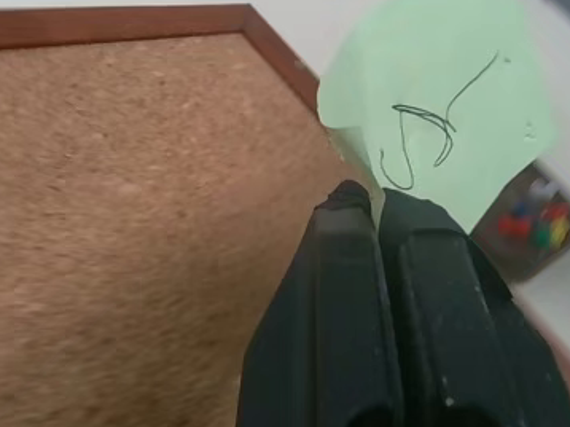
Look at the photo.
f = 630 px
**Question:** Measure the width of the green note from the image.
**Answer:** ~45 millimeters

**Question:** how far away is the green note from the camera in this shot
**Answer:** ~124 millimeters

